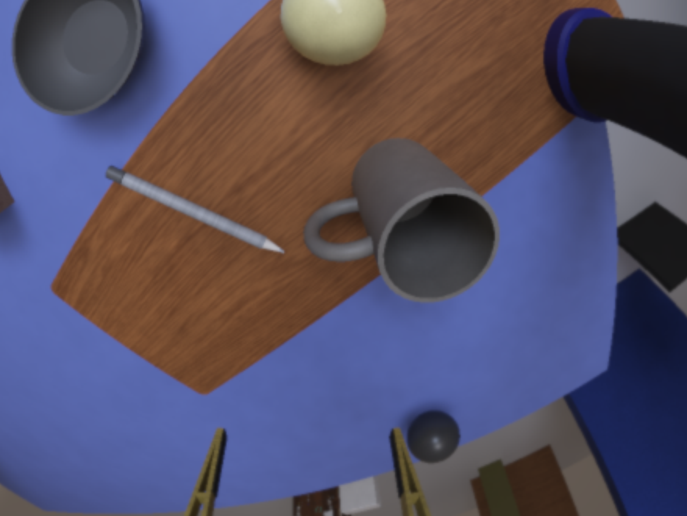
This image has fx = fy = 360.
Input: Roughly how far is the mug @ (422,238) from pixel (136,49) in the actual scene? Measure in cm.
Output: 21.6
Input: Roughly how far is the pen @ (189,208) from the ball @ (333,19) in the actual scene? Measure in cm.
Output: 16.1
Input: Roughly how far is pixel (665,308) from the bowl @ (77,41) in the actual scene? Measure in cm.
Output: 223.8
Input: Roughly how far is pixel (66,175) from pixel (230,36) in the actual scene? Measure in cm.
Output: 16.7
